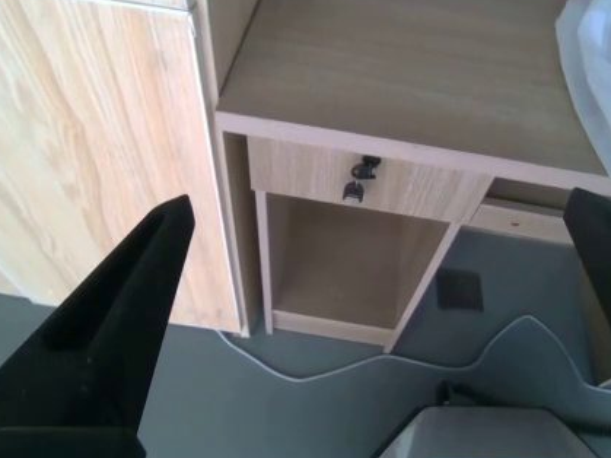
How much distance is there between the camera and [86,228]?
2.516 ft

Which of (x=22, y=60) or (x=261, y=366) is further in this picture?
(x=261, y=366)

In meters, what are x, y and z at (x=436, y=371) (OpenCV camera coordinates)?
(0.294, 0.318, 1.062)

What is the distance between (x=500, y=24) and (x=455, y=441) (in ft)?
2.140

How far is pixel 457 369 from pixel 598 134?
70.9cm

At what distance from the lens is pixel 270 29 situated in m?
0.582

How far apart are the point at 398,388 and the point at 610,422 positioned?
45.9cm

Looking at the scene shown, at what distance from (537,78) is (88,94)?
505 millimetres

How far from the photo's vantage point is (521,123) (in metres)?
0.516

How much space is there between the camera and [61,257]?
2.874 ft

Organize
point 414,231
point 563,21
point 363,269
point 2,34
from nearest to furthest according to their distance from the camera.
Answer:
point 2,34
point 563,21
point 414,231
point 363,269

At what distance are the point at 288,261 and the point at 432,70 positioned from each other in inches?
23.73

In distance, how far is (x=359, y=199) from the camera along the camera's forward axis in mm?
561

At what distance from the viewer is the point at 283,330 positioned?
1.116m

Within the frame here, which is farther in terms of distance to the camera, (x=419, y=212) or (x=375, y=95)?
(x=419, y=212)

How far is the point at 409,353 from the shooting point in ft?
3.557

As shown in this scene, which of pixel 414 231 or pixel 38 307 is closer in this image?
pixel 414 231

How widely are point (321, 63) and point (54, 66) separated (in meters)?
0.275

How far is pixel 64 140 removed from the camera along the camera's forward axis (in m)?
0.590

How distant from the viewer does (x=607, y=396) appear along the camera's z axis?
3.380ft

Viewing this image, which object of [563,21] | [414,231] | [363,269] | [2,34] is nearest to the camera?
[2,34]

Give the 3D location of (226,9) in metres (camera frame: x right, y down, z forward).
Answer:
(-0.077, -0.217, 0.482)

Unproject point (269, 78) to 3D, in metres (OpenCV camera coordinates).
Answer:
(-0.039, -0.165, 0.532)
